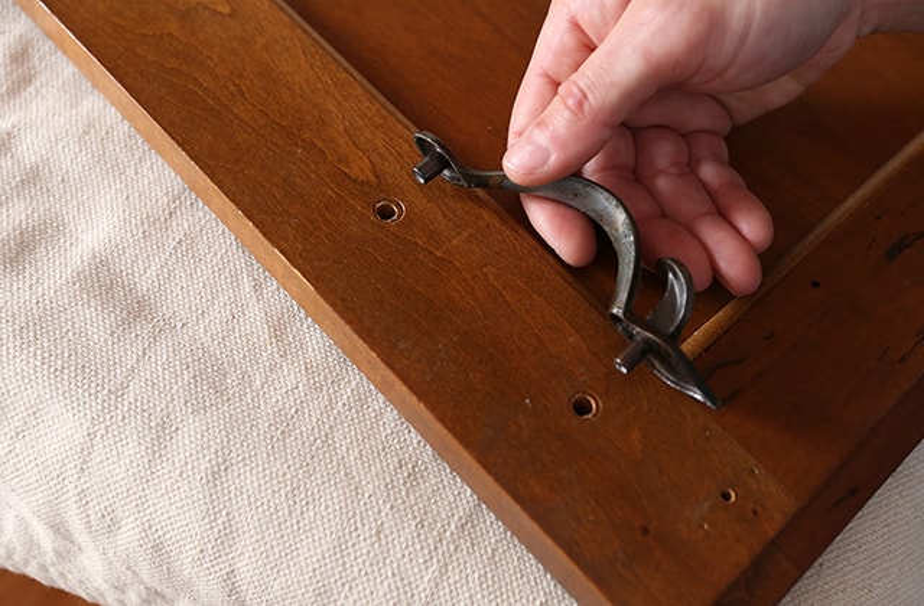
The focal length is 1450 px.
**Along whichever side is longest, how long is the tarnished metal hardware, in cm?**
~10.8 centimetres

